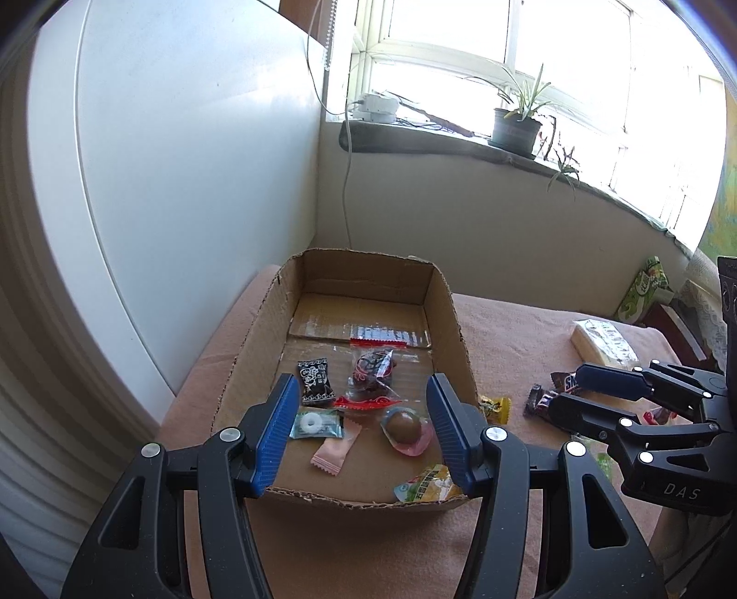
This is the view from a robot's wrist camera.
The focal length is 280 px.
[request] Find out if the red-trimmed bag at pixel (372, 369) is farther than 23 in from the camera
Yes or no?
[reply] no
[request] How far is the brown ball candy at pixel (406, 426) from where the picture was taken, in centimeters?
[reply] Roughly 20.5 cm.
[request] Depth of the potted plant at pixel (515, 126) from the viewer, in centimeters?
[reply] 57.6 cm, roughly.
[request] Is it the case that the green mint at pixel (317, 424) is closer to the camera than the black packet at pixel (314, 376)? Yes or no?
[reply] yes
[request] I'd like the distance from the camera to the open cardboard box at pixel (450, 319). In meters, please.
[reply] About 0.262 m from the camera.
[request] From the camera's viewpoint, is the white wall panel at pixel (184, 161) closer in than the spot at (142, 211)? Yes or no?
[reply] no
